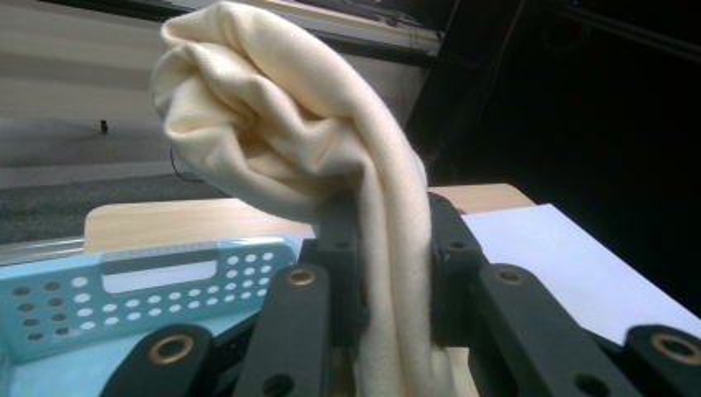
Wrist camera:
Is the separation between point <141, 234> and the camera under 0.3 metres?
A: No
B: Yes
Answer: A
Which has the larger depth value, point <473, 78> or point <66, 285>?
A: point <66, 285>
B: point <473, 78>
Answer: B
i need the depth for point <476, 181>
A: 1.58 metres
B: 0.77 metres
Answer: A
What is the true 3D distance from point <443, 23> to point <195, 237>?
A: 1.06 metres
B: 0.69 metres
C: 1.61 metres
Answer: C
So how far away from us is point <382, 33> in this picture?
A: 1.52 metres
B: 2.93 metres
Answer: A
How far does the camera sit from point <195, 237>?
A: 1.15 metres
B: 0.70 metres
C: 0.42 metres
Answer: C
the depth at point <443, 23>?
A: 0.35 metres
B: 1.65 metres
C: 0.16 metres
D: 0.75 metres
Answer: B
